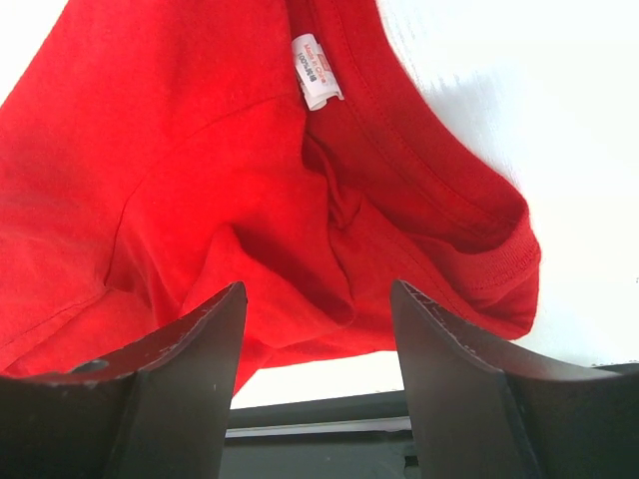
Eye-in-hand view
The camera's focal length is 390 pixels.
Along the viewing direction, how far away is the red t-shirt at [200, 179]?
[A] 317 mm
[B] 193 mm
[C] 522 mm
B
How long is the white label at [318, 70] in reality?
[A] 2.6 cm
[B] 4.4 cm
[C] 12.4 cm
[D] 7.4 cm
A
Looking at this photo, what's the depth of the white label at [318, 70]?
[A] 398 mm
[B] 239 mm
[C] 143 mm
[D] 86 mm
C
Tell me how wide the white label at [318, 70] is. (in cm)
1.3 cm
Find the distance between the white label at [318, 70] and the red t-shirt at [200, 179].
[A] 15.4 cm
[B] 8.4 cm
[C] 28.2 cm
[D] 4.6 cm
B
